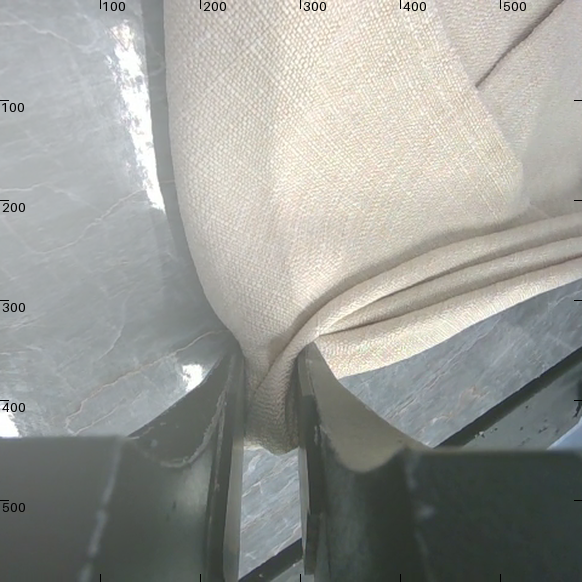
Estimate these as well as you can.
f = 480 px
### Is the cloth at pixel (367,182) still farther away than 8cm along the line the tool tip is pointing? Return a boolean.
False

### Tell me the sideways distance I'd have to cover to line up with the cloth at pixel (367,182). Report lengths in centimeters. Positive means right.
3.1

